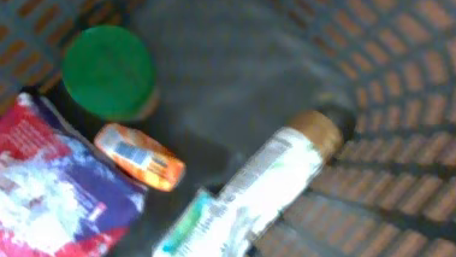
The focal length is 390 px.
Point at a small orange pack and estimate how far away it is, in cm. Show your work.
Pixel: (137, 156)
Endpoints: (100, 131), (179, 181)
Span in the image = √((179 - 100)² + (181 - 131)²) = 93 px
Real span ≈ 7.6 cm
Depth = focal length × real span / span in the image = 390 × 7.6 / 93 = 31.9 cm
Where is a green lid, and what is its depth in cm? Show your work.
Pixel: (108, 72)
Endpoints: (108, 24), (108, 121)
Span in the image = 121 - 24 = 97 px
Real span ≈ 7.2 cm
Depth = focal length × real span / span in the image = 390 × 7.2 / 97 = 28.9 cm
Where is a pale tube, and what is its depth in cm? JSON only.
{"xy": [242, 227], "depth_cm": 31.9}
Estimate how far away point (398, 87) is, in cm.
29.7
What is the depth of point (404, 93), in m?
0.291
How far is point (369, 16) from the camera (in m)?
0.285
